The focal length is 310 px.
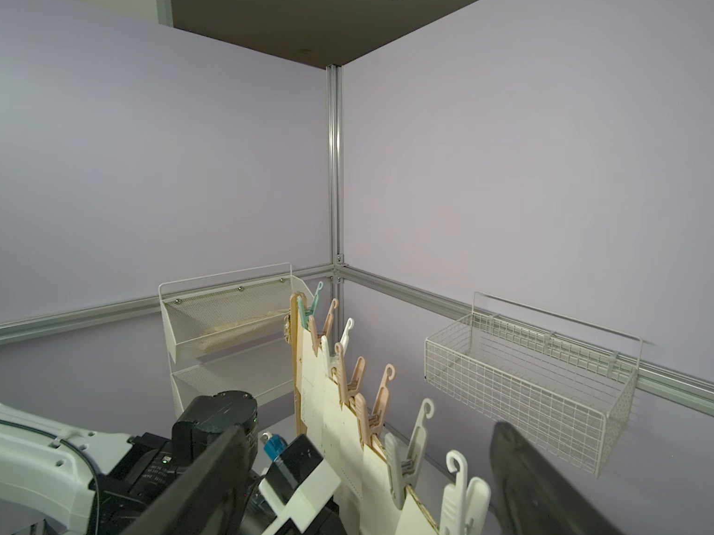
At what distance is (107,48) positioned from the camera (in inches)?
23.51

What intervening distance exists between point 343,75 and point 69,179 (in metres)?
0.666

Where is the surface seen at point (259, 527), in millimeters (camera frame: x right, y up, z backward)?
(-84, -209, -276)

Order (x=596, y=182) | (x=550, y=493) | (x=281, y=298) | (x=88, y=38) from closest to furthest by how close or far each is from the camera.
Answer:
(x=550, y=493)
(x=596, y=182)
(x=88, y=38)
(x=281, y=298)

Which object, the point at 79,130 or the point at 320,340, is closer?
the point at 320,340

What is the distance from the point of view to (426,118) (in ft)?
2.226

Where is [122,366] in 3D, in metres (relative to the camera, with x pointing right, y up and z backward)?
(-0.508, -0.201, -0.698)

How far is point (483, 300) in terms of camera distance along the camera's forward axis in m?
0.633

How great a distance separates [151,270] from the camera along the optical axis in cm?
70.5

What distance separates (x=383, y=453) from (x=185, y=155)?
708 millimetres

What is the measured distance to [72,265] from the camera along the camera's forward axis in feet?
2.042

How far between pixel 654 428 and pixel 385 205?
63.6cm

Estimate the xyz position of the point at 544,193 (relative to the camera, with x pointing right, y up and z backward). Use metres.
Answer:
(0.315, 0.116, -0.517)

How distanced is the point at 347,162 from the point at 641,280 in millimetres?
711

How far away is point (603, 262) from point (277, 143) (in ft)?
2.463

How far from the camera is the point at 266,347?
884 mm

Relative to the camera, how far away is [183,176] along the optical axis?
711 mm

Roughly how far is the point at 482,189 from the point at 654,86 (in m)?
0.264

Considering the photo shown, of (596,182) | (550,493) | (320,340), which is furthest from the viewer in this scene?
(596,182)

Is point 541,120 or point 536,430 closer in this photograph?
point 541,120

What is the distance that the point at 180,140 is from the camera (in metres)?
0.695

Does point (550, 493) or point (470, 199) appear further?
point (470, 199)

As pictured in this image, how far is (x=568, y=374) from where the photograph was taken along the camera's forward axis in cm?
52.4
